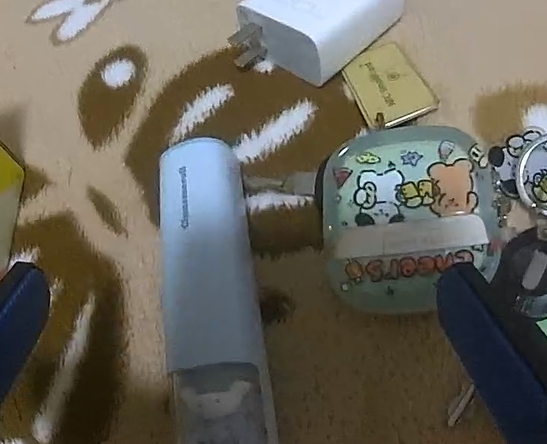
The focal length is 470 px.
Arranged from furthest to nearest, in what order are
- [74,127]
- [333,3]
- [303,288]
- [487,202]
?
[74,127] > [333,3] > [303,288] > [487,202]

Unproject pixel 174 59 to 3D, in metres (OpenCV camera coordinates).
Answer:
(-0.048, -0.078, 0.212)

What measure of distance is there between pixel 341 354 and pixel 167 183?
3.22 inches

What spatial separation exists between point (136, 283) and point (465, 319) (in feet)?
0.380

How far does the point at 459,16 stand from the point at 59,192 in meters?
0.205

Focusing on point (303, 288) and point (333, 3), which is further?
point (333, 3)

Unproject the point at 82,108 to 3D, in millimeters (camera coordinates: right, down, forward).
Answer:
(-93, -53, 208)

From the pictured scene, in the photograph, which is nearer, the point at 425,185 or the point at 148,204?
the point at 425,185

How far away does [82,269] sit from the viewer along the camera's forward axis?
171 millimetres

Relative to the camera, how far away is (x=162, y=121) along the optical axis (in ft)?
0.644

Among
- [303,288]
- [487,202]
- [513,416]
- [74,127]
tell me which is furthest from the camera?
[74,127]

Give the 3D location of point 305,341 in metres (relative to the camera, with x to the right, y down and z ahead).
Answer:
(0.010, 0.039, 0.146)

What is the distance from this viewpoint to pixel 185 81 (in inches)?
8.06

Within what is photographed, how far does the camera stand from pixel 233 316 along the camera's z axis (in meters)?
0.133

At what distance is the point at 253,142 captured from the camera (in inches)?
7.31

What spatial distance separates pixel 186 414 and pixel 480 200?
0.333 feet

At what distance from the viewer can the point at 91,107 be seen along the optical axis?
0.206 m

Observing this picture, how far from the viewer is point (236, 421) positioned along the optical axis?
0.119m

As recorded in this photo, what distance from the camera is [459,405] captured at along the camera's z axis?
0.416ft

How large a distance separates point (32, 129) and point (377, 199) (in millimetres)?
173

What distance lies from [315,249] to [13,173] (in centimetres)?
13.7

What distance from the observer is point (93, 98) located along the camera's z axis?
21.0 cm

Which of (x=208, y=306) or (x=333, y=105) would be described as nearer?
(x=208, y=306)
